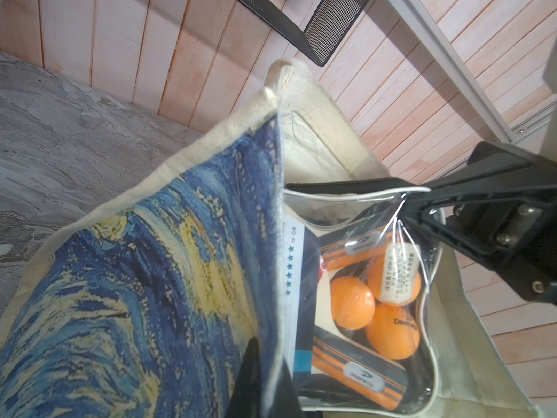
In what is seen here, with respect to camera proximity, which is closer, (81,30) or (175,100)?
(81,30)

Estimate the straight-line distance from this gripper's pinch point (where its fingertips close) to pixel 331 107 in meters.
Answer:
0.15

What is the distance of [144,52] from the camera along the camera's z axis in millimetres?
396

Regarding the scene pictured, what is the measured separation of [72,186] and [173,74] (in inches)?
10.27

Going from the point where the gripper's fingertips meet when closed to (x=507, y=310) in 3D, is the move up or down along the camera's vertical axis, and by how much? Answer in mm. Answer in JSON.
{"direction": "down", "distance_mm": 210}

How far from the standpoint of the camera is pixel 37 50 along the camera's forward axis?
35.6 cm

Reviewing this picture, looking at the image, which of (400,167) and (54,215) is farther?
(400,167)

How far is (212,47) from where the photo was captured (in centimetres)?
41.5

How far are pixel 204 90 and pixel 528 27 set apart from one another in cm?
67.8

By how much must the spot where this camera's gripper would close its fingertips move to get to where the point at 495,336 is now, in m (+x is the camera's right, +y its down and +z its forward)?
(0.616, 0.284, 0.599)

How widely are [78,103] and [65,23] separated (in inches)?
4.20

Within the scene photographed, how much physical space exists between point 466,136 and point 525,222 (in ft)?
2.48

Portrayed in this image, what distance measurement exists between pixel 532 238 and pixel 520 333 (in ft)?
2.55

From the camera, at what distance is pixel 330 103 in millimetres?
173

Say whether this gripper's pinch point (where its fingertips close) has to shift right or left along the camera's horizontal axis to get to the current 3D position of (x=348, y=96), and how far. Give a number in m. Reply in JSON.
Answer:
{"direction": "right", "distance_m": 0.164}

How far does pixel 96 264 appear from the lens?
0.477ft

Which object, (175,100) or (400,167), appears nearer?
(175,100)

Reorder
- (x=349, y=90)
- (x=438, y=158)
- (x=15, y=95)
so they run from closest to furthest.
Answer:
1. (x=15, y=95)
2. (x=349, y=90)
3. (x=438, y=158)

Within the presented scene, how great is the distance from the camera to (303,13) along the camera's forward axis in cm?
41.0

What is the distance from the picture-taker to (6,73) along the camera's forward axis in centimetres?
31.8

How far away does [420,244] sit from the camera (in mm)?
155

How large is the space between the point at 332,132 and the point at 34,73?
0.47 meters

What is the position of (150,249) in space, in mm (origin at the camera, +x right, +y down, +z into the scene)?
(-76, 23, 134)

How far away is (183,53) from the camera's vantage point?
0.41m

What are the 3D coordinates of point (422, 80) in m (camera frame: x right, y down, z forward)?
(0.327, -0.275, 0.563)

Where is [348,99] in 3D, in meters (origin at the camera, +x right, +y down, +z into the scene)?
(0.159, -0.236, 0.555)

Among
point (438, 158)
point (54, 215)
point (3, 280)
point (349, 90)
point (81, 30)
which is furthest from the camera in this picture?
point (438, 158)
